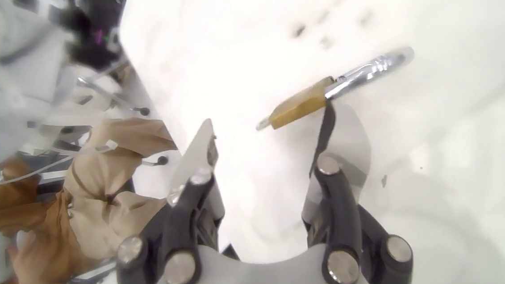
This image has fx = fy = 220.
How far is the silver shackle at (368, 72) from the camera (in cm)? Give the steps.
Physical span ≈ 5.6 cm
Edges: (325, 94), (413, 50)
Apparent span = √((413 − 325)² + (94 − 50)²) = 98 px
Distance = focal length × physical span ÷ apparent span = 220 × 5.6 ÷ 98 = 12.6 cm
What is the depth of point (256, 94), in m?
0.19
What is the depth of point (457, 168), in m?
0.11
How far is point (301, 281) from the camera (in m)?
0.06
